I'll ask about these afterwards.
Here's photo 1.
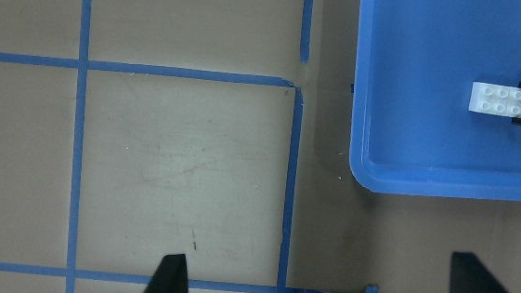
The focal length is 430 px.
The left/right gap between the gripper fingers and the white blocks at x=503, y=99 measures 21.7 cm to the right.
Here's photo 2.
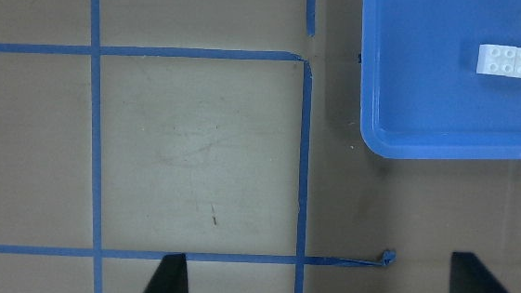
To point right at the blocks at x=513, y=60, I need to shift 22.8 cm to the right and 6.8 cm up.
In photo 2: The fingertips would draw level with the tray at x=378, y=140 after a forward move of 30.4 cm.
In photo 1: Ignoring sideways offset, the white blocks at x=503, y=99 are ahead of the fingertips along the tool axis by 30.8 cm.
